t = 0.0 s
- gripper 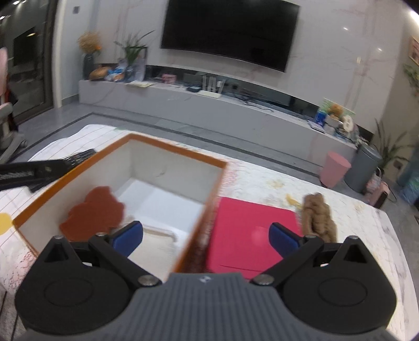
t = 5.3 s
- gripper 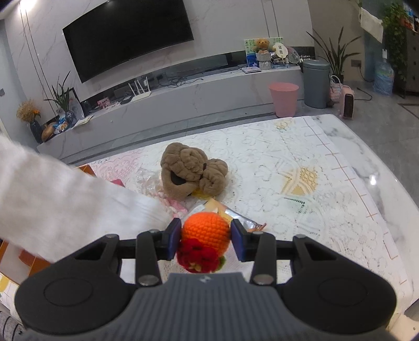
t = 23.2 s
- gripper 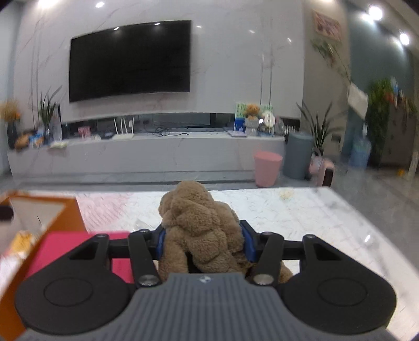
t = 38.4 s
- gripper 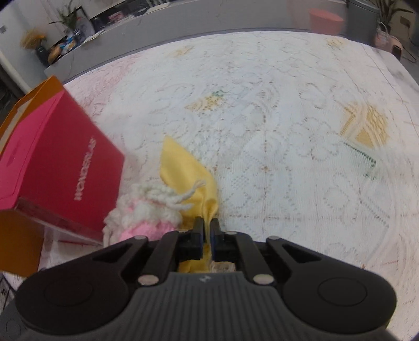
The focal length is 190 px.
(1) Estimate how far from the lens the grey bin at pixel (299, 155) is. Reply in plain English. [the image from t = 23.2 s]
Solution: It's roughly 1523mm from the lens.
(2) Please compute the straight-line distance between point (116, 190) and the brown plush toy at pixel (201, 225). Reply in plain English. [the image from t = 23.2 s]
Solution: The distance is about 1426mm.
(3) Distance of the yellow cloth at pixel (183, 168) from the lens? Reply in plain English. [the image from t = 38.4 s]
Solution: 158mm from the camera.
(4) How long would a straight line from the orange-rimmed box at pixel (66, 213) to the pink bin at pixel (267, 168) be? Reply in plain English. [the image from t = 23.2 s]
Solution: approx 1322mm
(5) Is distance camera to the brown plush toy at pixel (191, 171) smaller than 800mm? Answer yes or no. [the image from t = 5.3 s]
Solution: Yes.
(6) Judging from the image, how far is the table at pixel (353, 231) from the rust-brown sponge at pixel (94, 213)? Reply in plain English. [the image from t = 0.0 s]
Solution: ~599mm
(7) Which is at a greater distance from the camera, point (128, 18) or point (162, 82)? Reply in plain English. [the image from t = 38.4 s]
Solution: point (128, 18)
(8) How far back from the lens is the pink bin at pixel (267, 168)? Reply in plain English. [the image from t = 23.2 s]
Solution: 1376mm, roughly.
